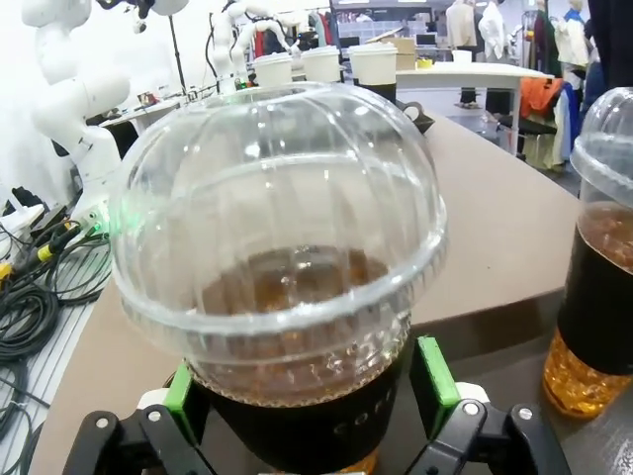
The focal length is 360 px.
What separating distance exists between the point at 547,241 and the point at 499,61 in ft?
13.938

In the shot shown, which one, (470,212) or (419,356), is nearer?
(419,356)

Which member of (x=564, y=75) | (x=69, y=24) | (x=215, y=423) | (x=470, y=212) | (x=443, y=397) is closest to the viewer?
(x=443, y=397)

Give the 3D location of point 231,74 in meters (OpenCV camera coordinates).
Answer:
(-0.609, -1.214, 2.290)

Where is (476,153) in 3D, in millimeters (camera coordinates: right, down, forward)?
(265, -154, 545)

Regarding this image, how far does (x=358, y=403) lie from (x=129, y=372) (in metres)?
0.227

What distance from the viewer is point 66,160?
2979 mm

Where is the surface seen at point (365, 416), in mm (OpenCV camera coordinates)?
(14, 51, 99)

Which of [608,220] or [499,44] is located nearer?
[608,220]

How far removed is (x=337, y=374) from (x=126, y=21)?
293.7 cm

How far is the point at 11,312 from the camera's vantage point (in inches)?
21.74

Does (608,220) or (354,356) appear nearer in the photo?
(354,356)

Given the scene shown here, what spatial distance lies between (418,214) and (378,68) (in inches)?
24.84

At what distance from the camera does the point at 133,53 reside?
2.128 meters

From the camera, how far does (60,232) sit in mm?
664

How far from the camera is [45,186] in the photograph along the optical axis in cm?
267.4

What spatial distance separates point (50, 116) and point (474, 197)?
798 millimetres

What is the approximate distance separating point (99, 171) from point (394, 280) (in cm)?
81.7

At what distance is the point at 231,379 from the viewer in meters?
0.086

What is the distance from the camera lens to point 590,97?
7.755 feet

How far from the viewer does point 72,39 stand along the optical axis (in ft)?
2.138

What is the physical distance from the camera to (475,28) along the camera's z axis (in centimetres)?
402.4

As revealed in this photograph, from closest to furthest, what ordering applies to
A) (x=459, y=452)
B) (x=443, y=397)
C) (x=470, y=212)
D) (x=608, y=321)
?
(x=459, y=452) → (x=443, y=397) → (x=608, y=321) → (x=470, y=212)
